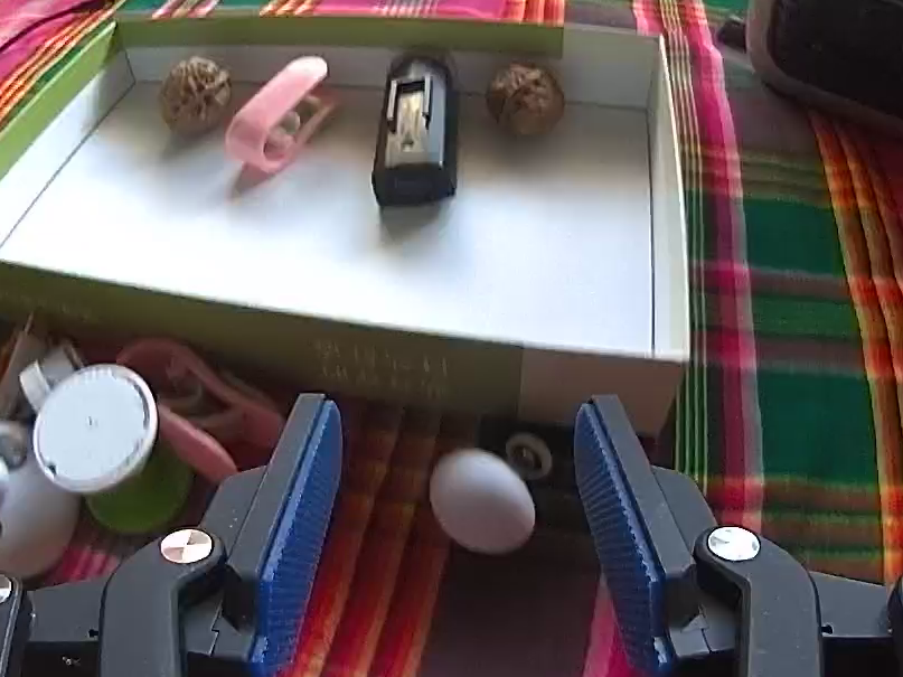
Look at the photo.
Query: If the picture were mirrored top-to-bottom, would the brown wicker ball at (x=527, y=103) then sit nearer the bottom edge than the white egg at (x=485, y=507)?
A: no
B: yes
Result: B
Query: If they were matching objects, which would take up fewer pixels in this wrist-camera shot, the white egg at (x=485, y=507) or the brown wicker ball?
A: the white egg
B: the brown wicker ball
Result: B
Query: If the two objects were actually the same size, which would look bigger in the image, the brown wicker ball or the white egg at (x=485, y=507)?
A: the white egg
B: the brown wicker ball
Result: A
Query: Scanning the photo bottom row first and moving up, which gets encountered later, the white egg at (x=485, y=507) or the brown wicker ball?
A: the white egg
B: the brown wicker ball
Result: B
